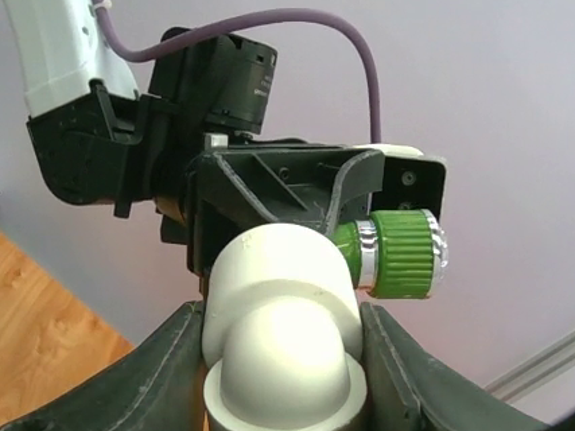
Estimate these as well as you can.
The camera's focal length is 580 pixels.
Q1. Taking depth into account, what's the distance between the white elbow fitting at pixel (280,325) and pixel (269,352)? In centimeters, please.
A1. Approximately 0.7 centimeters.

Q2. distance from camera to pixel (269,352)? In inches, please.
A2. 4.2 inches from the camera.

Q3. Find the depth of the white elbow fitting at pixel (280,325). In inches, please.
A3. The white elbow fitting at pixel (280,325) sits about 4.4 inches away.

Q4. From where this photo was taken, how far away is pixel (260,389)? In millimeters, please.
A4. 105 millimeters or so.

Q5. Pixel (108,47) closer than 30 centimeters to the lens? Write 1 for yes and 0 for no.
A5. 0

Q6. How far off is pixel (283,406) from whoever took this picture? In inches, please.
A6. Maybe 4.1 inches.

